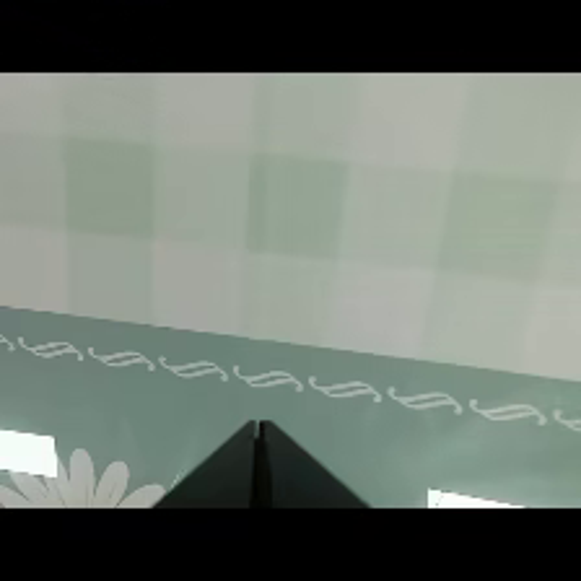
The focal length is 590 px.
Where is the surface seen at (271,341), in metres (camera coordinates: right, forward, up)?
(0.009, 0.280, -0.009)

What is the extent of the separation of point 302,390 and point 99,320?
0.104m

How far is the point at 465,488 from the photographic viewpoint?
29.4 cm

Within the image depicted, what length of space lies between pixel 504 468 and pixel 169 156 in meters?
0.213

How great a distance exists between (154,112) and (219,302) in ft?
0.286

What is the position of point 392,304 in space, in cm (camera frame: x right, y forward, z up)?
(6.3, 26.5, 0.8)

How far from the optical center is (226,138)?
24.8 cm

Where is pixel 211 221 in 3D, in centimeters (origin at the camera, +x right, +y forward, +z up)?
(-1.8, 26.3, 4.5)

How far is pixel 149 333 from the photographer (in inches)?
11.38

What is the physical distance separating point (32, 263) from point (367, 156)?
0.162 meters

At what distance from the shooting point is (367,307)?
267 mm

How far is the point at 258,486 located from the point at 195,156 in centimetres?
14.4

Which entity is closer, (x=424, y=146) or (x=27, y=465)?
(x=424, y=146)

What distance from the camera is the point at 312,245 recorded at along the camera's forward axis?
26.0 cm

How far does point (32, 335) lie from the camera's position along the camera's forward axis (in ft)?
0.984

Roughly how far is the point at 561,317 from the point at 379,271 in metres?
0.079

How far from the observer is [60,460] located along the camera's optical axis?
1.071 feet

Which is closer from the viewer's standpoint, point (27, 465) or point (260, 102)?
point (260, 102)

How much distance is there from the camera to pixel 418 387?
0.278 meters

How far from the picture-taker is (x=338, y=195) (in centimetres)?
25.0
